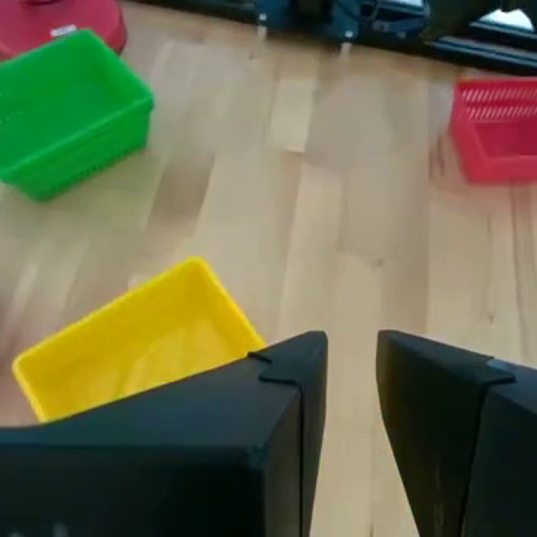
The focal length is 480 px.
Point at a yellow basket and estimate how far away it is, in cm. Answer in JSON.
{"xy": [173, 328], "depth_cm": 42.5}
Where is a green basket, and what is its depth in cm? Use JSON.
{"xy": [51, 112], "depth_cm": 50.5}
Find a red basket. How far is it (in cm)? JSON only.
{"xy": [528, 136], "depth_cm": 59.8}
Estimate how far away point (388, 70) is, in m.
0.62
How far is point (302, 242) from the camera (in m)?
0.49
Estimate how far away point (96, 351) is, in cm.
39.2
